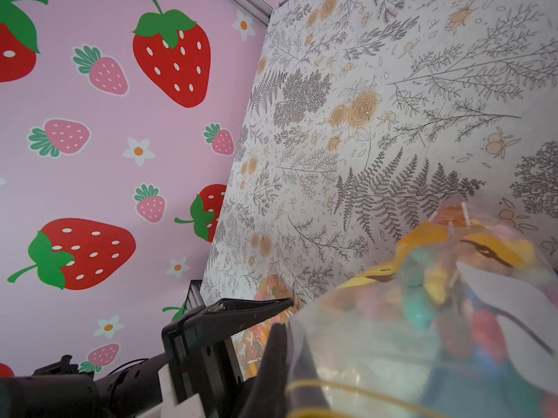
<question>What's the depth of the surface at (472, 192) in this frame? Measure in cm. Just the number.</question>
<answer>20</answer>
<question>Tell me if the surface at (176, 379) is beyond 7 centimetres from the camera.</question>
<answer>yes</answer>
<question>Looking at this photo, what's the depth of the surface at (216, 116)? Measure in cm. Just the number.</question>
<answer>63</answer>
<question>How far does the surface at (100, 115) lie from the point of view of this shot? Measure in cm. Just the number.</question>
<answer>51</answer>
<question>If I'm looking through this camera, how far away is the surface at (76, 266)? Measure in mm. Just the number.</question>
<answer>561</answer>
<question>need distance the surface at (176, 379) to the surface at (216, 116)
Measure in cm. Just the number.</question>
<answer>58</answer>
